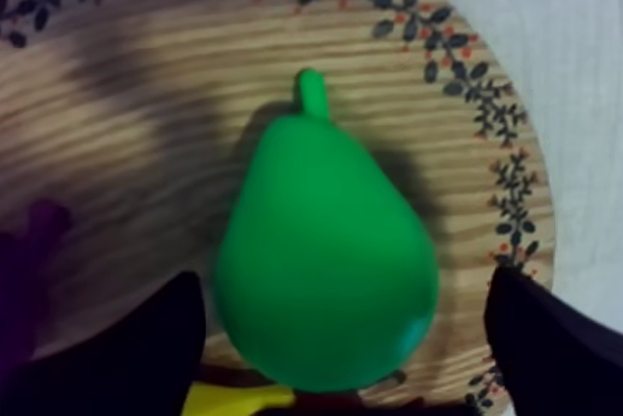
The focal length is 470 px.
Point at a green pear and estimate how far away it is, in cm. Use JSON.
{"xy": [322, 273], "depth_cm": 12.6}
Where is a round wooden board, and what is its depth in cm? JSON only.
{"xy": [117, 103], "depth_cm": 14.4}
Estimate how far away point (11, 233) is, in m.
0.144
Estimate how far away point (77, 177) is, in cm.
14.7
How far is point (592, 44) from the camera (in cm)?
20.0
